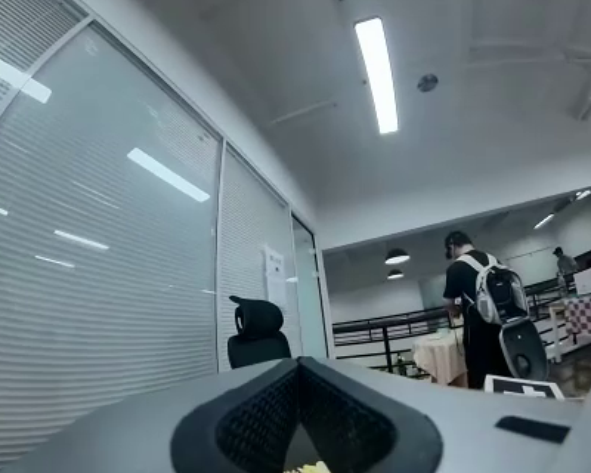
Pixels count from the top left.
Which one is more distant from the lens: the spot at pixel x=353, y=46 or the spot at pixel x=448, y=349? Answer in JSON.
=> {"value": "spot at pixel x=353, y=46"}
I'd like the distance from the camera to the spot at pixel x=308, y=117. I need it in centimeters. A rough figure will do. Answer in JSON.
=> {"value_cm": 277}
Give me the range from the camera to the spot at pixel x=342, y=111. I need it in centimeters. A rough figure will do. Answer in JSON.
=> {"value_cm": 272}
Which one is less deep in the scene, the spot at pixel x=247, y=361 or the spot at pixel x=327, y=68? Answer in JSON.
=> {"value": "spot at pixel x=247, y=361"}
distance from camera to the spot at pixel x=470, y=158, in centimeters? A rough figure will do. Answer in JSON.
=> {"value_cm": 287}
